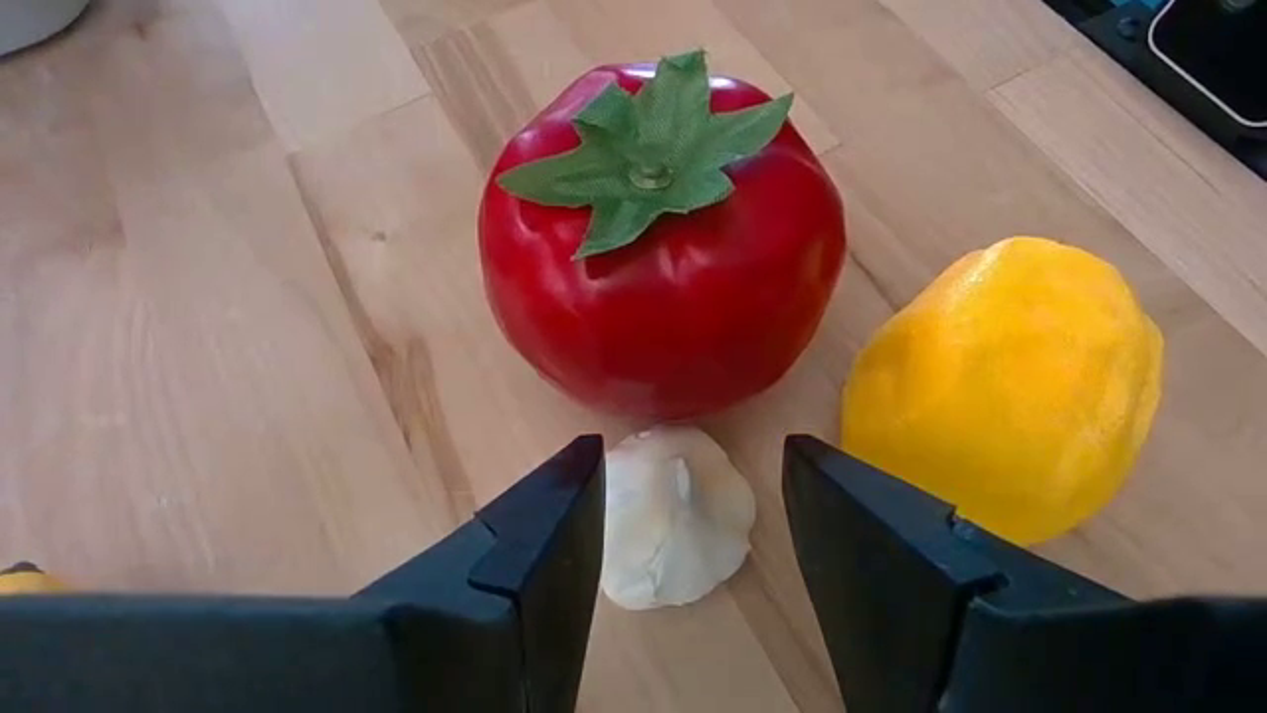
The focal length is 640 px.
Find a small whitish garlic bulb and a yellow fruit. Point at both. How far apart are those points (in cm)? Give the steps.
Small whitish garlic bulb: at (676, 519), depth ≈ 11.7 cm
Yellow fruit: at (1000, 387), depth ≈ 10.5 cm
Offset across the image ≈ 5.8 cm
Depth offset = 11.7 − 10.5 = 1.2 cm
Total distance = √(offset across the image² + depth offset²) = √(5.8² + 1.2²) = 5.9 cm
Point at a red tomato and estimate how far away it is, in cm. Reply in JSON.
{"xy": [664, 236], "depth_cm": 9.7}
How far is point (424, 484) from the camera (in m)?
0.14
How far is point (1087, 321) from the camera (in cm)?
10.9
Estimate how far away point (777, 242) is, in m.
0.10
